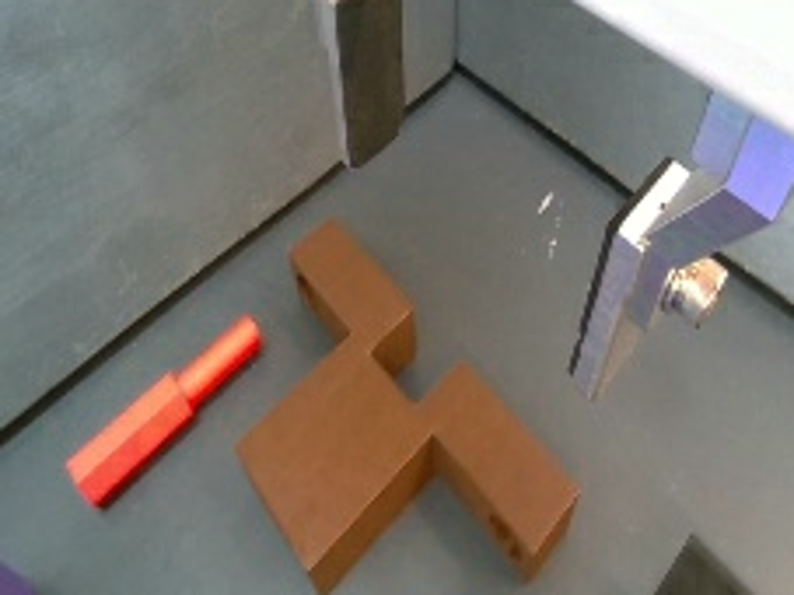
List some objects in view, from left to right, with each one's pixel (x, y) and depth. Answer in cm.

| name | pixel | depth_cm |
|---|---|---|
| red peg | [99, 470] | 25.8 |
| brown block | [344, 453] | 24.5 |

